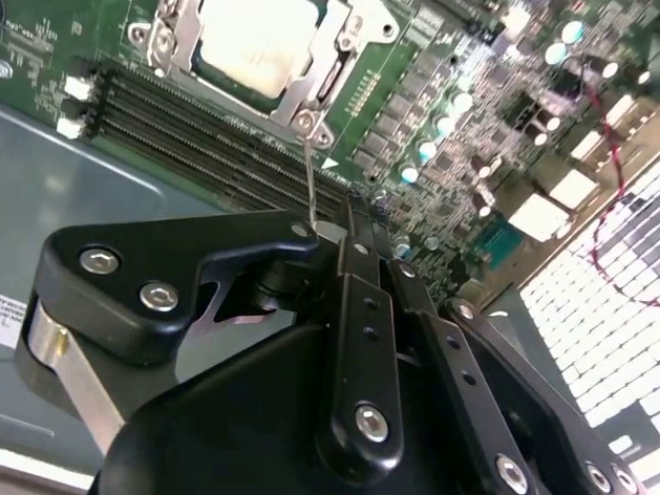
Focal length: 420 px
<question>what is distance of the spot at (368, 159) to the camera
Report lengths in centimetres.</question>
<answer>20.2 centimetres</answer>
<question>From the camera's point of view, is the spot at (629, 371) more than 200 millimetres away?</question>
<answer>no</answer>
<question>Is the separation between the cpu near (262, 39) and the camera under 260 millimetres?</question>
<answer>yes</answer>
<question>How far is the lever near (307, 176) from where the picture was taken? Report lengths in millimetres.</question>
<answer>213 millimetres</answer>
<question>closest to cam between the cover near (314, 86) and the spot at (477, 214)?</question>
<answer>the cover near (314, 86)</answer>
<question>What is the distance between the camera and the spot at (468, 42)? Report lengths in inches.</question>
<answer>7.0 inches</answer>
